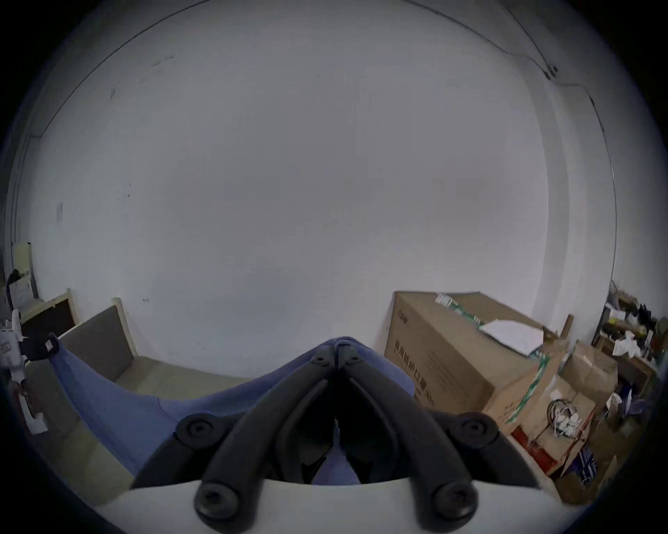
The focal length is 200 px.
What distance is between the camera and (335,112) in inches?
25.45

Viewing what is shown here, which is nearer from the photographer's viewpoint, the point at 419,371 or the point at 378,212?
the point at 419,371

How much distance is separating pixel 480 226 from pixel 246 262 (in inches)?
45.27

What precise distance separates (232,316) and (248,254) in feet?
0.976

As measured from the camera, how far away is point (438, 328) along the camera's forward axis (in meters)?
0.520

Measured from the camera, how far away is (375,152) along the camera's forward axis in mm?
707

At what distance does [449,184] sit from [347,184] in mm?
494

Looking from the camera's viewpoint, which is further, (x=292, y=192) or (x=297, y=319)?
(x=297, y=319)

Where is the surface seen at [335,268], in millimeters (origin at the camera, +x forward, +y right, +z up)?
(808, 7, -5)

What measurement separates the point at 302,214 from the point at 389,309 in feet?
1.867

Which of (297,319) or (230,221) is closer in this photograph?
(230,221)

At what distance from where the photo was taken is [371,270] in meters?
0.830

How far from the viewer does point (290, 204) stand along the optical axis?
0.724m

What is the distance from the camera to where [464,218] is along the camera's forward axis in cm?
82.1

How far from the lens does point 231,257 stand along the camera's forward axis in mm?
739

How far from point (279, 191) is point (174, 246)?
1.766 feet

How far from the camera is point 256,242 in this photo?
74.0 centimetres

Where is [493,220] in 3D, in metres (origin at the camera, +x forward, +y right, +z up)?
(0.848, 0.892, 0.260)

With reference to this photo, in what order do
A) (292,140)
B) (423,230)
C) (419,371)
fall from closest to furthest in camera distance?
(419,371)
(292,140)
(423,230)

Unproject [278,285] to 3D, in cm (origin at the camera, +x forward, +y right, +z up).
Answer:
(79.3, -23.1, -7.6)

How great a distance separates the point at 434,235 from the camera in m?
0.823

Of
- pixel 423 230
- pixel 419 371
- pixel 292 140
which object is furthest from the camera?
pixel 423 230

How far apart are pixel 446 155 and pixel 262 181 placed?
83.1 centimetres
